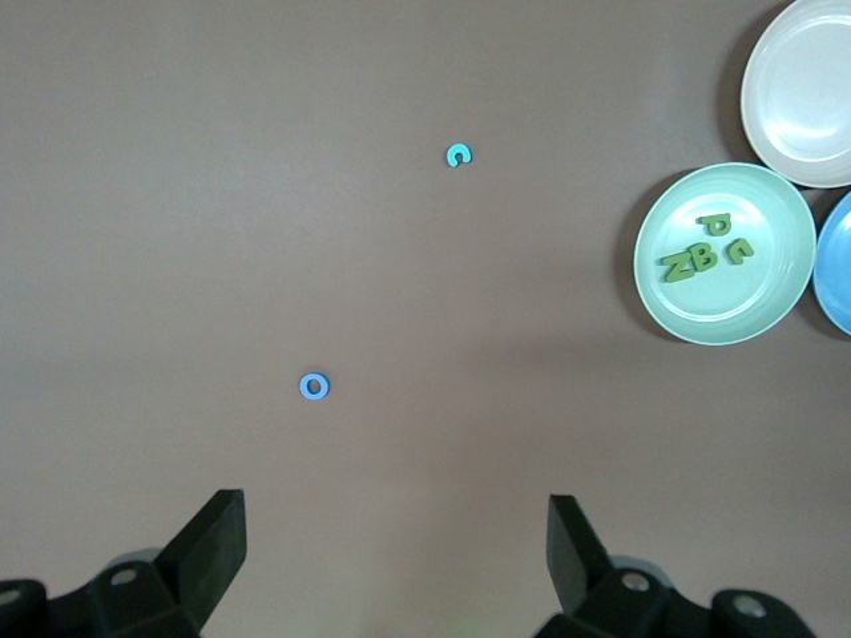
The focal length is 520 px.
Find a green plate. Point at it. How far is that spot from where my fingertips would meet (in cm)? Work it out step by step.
Where the fingertips would meet: pixel (397, 519), depth ≈ 16.4 cm
Green plate: pixel (725, 246), depth ≈ 57.4 cm
Forward = object depth − fingertip depth = 57.4 − 16.4 = 41.0 cm
Right of the fingertips ≈ 34.2 cm
Down from the fingertips ≈ -15.0 cm
Distance = √(forward² + right² + down²) = √(41.0² + 34.2² + (-15.0)²) = 55.5 cm
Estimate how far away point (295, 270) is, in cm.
58.6
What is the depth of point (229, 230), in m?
0.578
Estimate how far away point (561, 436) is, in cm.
62.4
